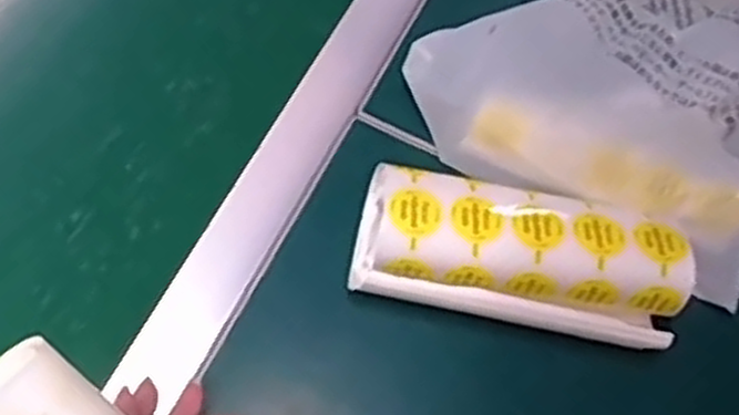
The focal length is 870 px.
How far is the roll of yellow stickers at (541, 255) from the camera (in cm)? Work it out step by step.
Edge pixels: (359, 222), (690, 293)
Physical size ≈ 18.3 cm
Apparent size = √((690 - 359)² + (293 - 222)²) = 339 px
Distance = focal length · physical size / apparent size = 870 · 18.3 / 339 = 47.0 cm
